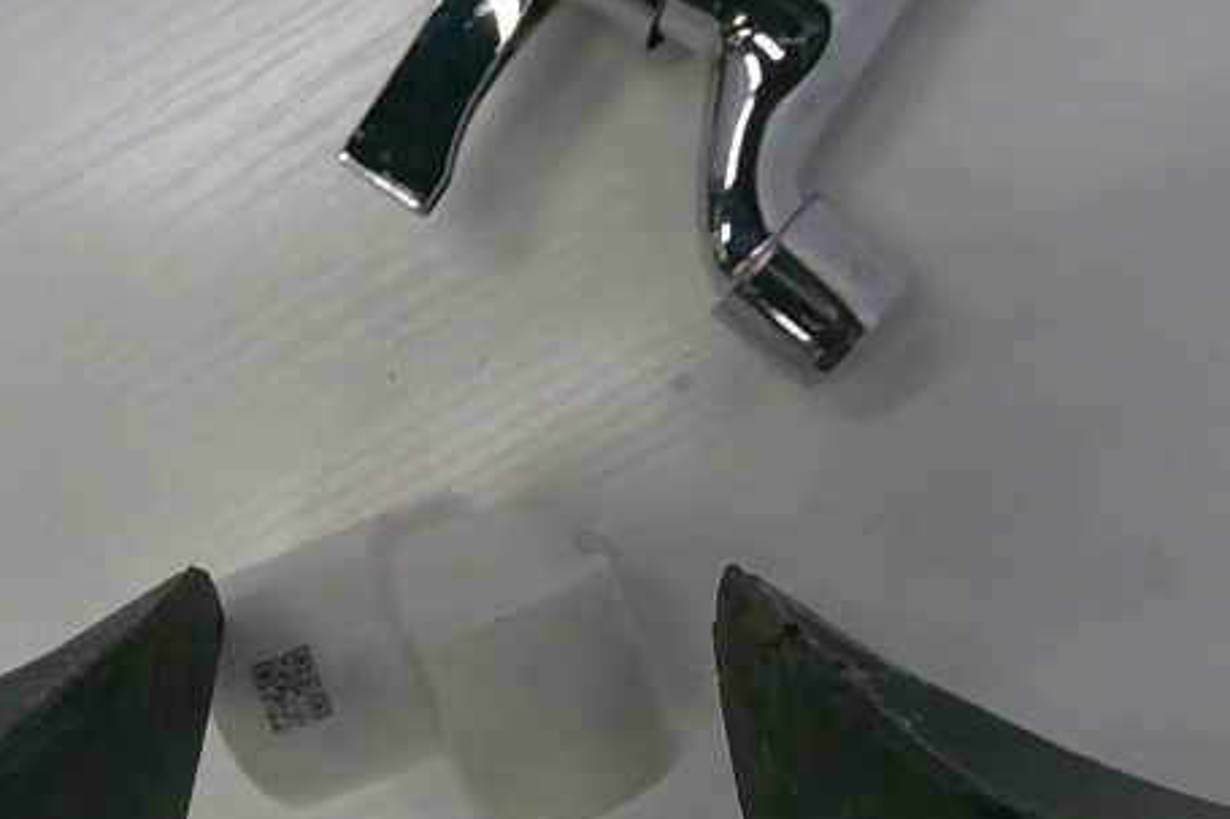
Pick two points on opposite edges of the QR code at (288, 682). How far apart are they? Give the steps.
Real size ~ 1.0 cm
Edge pixels: (279, 658), (305, 726)
Apparent size = sqrt((305 - 279)**2 + (726 - 658)**2) = 73 px
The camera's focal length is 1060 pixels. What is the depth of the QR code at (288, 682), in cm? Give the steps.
Depth = focal length * real size / apparent size = 1060 * 1.0 / 73 = 14.5 cm
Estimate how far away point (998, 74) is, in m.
0.153
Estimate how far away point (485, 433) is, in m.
0.174
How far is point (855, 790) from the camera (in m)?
0.095
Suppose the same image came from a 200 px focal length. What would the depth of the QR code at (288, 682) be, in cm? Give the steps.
Depth = focal length * real size / apparent size = 200 * 1.0 / 73 = 2.7 cm
